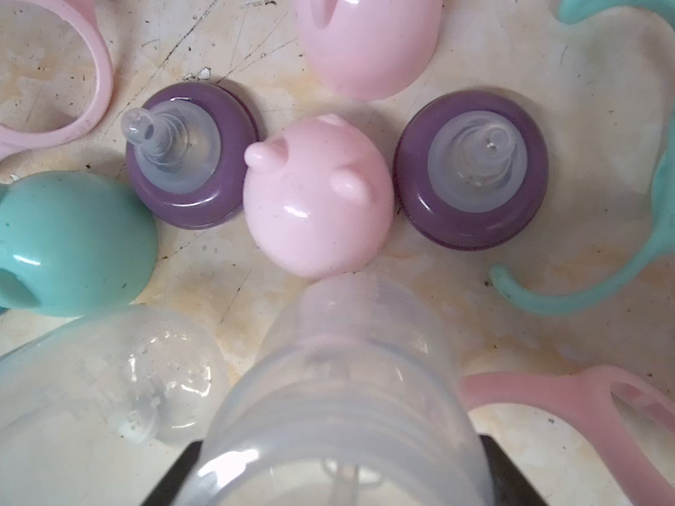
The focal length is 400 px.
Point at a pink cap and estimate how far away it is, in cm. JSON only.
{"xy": [318, 197], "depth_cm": 14.6}
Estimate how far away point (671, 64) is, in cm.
17.9
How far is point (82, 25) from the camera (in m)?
0.182
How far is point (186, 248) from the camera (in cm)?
20.6
